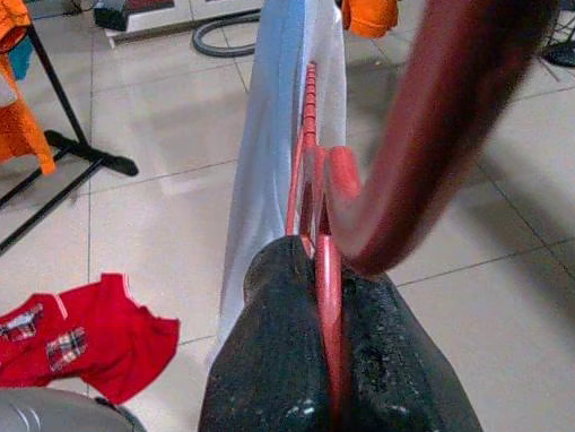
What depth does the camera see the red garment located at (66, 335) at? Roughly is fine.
approximately 976 millimetres
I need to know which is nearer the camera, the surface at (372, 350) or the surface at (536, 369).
the surface at (372, 350)
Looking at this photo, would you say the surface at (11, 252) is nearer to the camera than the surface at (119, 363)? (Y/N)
N
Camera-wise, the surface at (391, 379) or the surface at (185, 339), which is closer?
the surface at (391, 379)
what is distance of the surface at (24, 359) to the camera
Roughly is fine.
approximately 956 millimetres
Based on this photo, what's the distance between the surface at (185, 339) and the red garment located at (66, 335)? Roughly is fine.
approximately 269 millimetres
